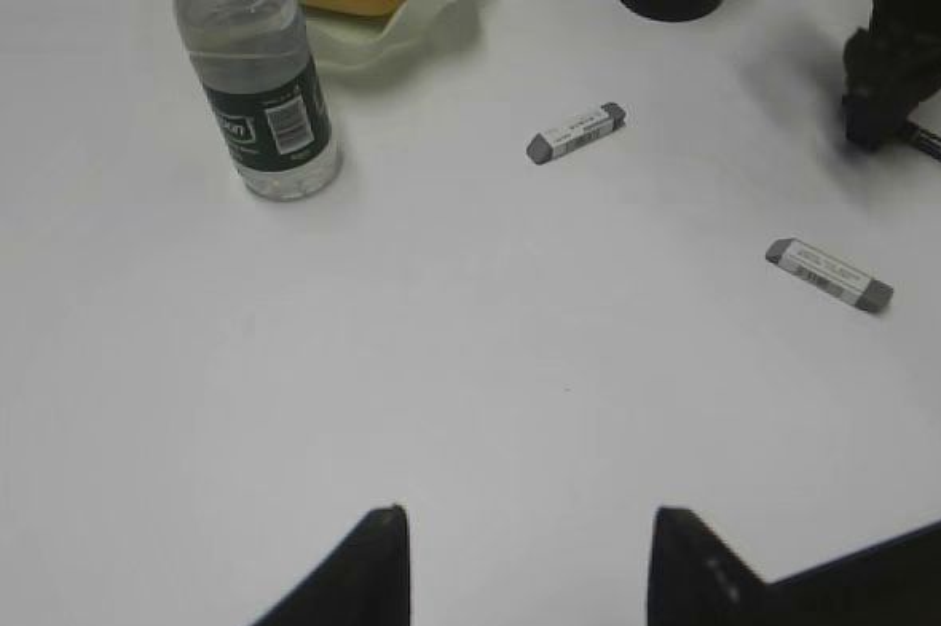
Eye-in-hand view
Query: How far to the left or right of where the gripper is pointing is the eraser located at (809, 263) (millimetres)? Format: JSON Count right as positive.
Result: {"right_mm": 153}
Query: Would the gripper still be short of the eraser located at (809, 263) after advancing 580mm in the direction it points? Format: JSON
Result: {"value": false}
